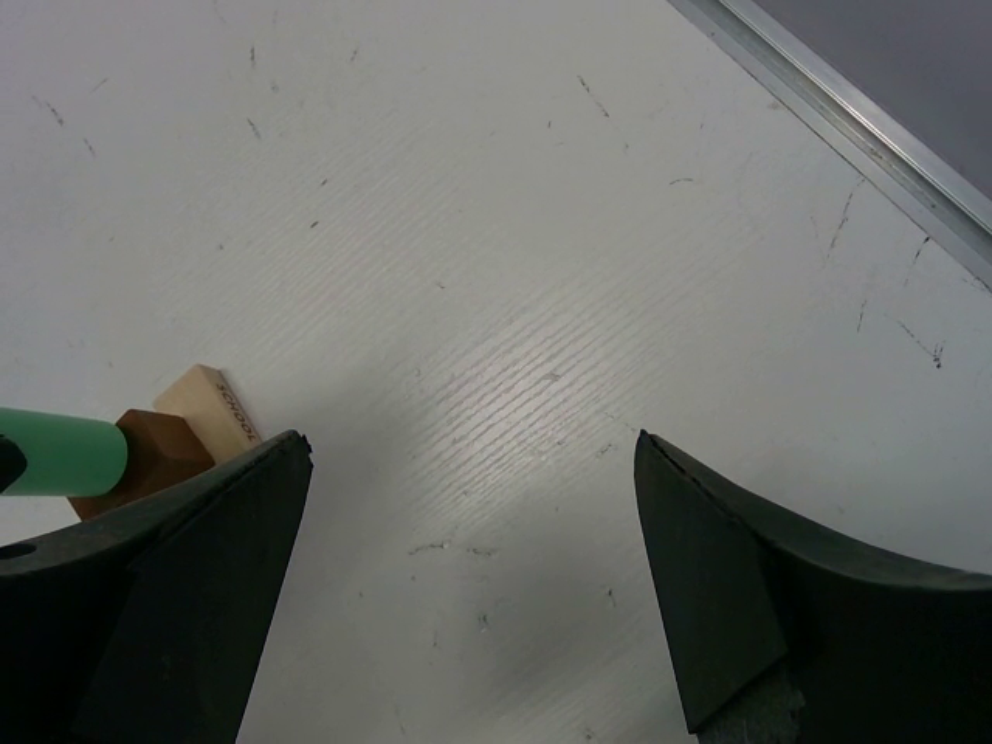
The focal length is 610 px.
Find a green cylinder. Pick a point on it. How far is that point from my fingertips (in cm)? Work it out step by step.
Where the fingertips would meet: pixel (470, 449), depth: about 14.9 cm
Green cylinder: pixel (78, 456), depth: about 21.4 cm
Ahead = object depth - fingertip depth = 21.4 - 14.9 = 6.5 cm
Right of the fingertips: about -14.3 cm
Down from the fingertips: about 1.0 cm
Total distance = sqrt(ahead^2 + right^2 + down^2) = sqrt(6.5^2 + (-14.3)^2 + 1.0^2) = 15.7 cm
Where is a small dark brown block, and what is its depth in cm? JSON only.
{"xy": [166, 453], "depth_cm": 23.9}
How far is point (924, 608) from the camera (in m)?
0.050
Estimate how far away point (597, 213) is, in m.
0.258
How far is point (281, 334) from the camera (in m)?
0.283
